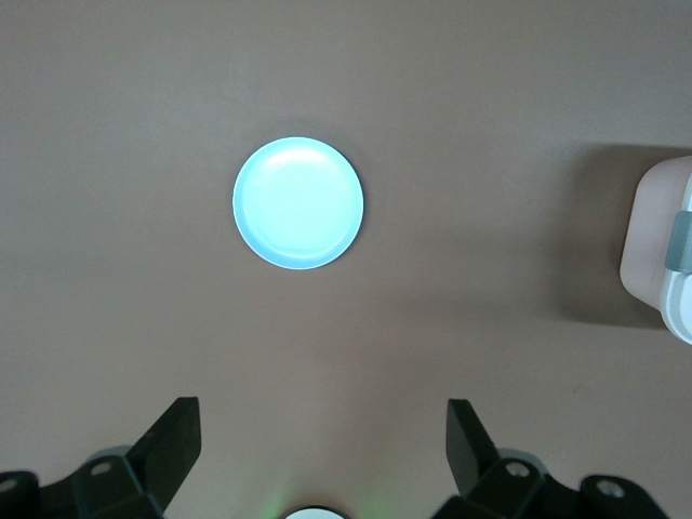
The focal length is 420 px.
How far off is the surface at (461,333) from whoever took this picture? 63.3 centimeters.
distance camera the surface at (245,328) 64.9 centimeters.
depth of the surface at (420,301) 62.6 centimeters.
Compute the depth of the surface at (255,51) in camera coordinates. 56.5 centimeters.
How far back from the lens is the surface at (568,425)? 65.5 centimeters.
